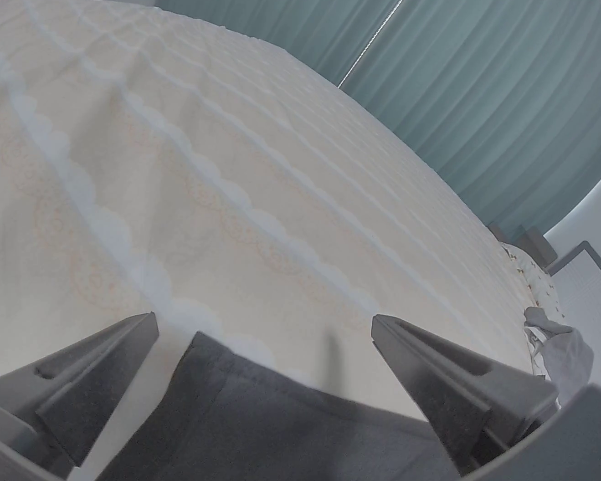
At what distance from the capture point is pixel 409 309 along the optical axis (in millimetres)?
192

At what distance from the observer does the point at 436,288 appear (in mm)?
249

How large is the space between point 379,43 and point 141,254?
1.481 metres

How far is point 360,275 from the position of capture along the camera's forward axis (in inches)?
6.97

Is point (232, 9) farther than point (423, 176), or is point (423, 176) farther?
point (232, 9)

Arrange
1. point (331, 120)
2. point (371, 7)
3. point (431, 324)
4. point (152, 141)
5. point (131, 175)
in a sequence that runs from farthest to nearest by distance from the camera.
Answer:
1. point (371, 7)
2. point (331, 120)
3. point (431, 324)
4. point (152, 141)
5. point (131, 175)

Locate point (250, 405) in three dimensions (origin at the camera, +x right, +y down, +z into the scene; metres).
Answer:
(-0.016, 0.062, 0.079)

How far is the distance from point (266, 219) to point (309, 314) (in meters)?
0.063

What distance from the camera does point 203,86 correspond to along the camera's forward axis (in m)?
0.208

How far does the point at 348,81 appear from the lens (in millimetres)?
1170

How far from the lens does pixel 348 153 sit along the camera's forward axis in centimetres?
33.7

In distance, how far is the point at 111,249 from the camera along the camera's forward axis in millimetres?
80

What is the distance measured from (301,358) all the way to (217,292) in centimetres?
5.1

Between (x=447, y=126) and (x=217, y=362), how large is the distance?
153.9cm

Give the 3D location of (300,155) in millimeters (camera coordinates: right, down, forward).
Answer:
(1, -88, 235)

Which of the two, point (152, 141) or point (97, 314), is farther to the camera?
point (152, 141)

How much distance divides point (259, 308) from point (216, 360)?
0.036 meters

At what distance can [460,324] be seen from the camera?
24.0 centimetres

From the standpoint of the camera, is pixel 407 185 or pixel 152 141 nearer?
pixel 152 141

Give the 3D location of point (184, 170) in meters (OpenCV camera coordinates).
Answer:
(-0.070, -0.042, 0.129)

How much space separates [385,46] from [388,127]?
45.8 centimetres

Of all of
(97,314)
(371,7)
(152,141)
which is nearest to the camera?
(97,314)

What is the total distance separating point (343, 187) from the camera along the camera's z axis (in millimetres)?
249
